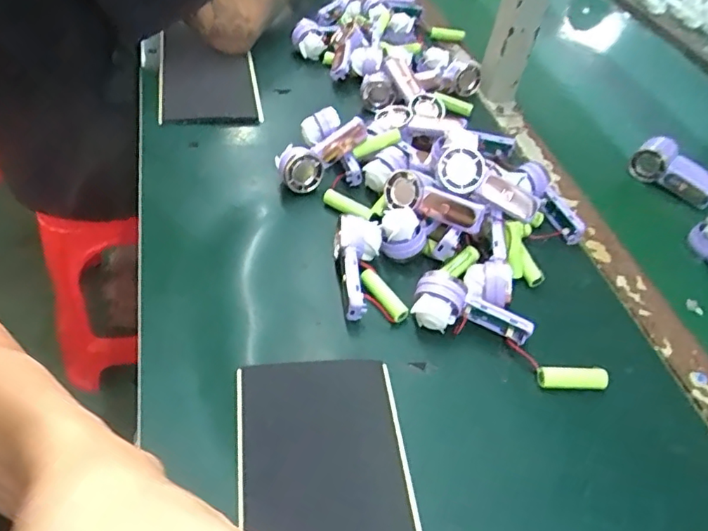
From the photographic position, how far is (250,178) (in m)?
0.558

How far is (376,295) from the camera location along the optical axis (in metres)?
0.458

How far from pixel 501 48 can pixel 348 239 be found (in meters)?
0.388

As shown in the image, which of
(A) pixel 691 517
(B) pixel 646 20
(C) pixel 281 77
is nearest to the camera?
(A) pixel 691 517

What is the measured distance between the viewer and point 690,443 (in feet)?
1.328

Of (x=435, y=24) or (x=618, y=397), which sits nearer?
(x=618, y=397)

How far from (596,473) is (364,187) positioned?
0.326 meters

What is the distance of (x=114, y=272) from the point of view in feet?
4.804

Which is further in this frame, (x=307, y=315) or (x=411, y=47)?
(x=411, y=47)

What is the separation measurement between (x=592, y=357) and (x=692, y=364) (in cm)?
9.1

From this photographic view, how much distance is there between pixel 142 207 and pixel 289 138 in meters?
0.176

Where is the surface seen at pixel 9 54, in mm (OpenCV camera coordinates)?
(-403, -247, 656)

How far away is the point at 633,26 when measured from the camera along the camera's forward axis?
38.52 inches

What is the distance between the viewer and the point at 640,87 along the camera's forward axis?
0.891m

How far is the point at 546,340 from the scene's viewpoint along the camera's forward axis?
0.443 meters

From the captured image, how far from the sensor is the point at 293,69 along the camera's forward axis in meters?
0.742

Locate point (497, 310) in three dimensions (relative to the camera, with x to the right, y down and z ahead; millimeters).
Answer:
(111, 35, 436)

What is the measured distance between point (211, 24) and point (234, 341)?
0.443 m

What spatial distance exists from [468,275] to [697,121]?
0.599 m

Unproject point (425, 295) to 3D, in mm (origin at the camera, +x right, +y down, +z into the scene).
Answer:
(56, 23, 438)

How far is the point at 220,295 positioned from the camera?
0.461m

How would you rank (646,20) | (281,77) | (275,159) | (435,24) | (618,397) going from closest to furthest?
1. (618,397)
2. (275,159)
3. (281,77)
4. (435,24)
5. (646,20)

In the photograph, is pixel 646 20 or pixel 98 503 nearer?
pixel 98 503
